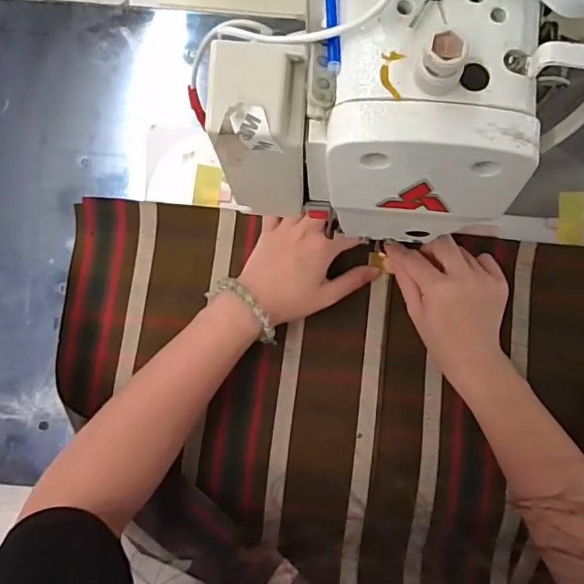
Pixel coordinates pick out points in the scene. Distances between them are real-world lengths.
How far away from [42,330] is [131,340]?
0.080m

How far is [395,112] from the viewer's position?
216 millimetres

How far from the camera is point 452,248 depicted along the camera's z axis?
0.410 m

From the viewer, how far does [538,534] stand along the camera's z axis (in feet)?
1.298

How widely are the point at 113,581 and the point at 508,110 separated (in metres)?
0.371

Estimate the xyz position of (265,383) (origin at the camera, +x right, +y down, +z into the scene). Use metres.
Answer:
(-0.022, 0.079, 0.453)

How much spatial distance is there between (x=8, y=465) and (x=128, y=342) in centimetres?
14.0

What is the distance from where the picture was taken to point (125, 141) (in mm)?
500

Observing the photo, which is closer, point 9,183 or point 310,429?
point 310,429

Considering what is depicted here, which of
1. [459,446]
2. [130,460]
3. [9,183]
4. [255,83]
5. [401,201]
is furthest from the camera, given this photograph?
[9,183]

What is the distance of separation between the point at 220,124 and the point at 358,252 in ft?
0.819

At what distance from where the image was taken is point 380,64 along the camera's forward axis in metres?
0.217

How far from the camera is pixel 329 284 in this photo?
43.5 centimetres

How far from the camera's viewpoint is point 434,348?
0.420m

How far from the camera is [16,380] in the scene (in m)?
0.464

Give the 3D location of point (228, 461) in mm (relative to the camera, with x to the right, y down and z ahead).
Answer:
(-53, 143, 444)

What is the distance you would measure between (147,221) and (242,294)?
12.1cm

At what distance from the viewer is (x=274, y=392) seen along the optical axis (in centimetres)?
45.0

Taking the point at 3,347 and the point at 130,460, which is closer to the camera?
the point at 130,460

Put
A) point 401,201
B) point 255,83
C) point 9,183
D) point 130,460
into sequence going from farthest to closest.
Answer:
point 9,183 → point 130,460 → point 401,201 → point 255,83

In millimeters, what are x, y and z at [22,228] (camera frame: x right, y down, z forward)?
(-244, -58, 483)

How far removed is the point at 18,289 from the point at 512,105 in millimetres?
433
